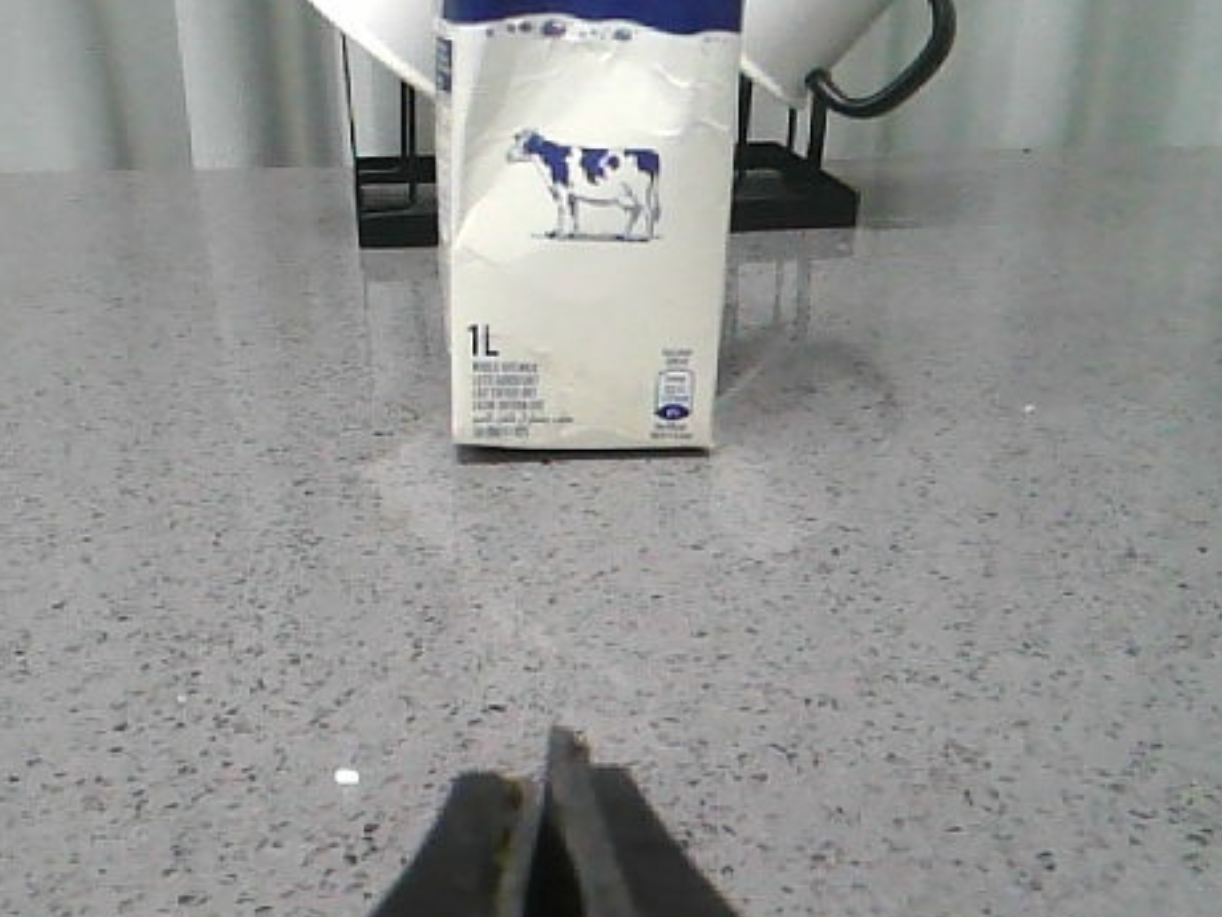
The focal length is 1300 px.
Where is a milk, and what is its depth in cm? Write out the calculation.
Location: (588, 89)
Edge pixels: (439, 212), (729, 212)
Span in the image = 729 - 439 = 290 px
Real span ≈ 7.3 cm
Depth = focal length * real span / span in the image = 1300 * 7.3 / 290 = 32.7 cm
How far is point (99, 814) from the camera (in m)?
0.23
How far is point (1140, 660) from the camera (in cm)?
26.8
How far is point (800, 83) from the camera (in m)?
0.55
